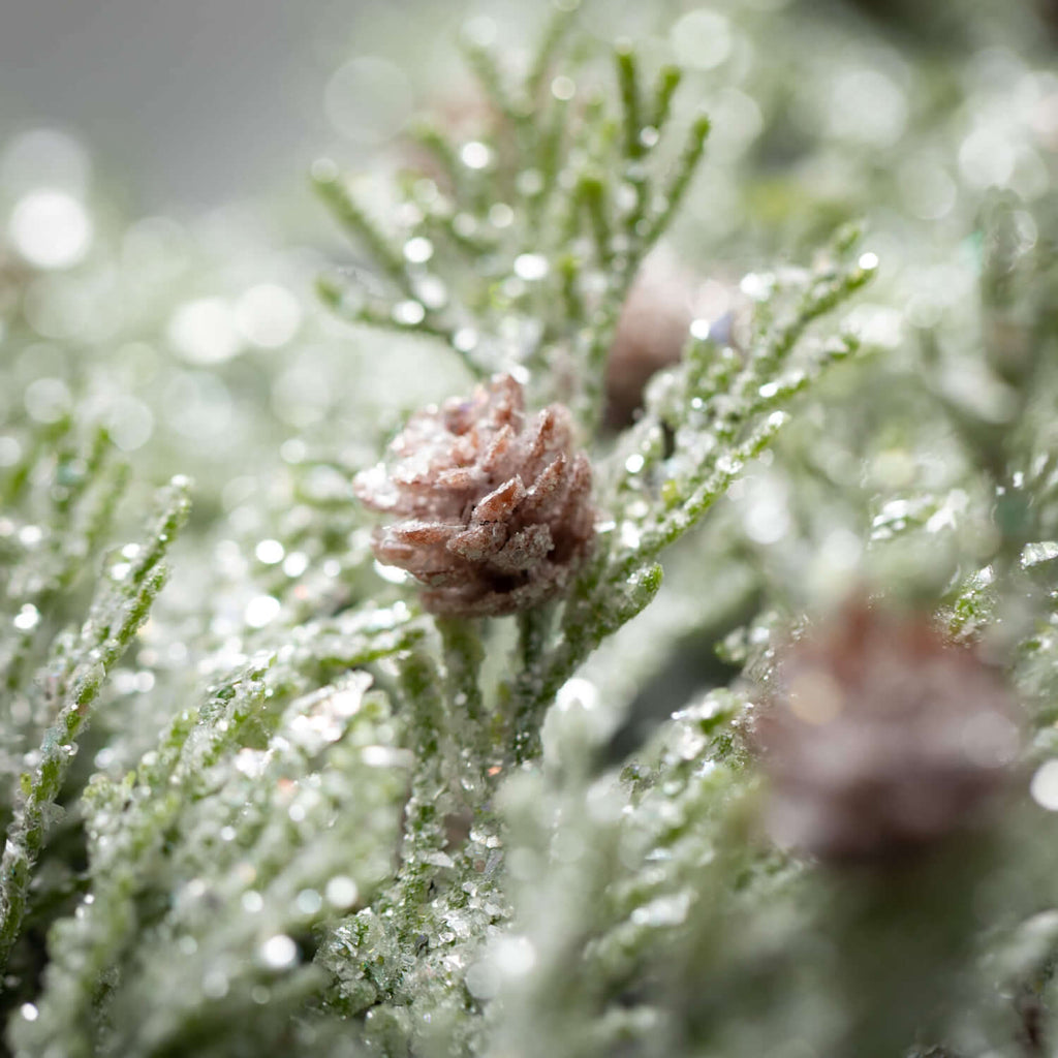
### Please work out how wide the small brown pine cone located at [881, 739] is. Give it in inches. Tell me briefly.
I'd say 0.6 in.

### From where this photo was taken, how far away is the small brown pine cone located at [881, 739], in inches? Tell me briefly.
Approximately 3.8 in.

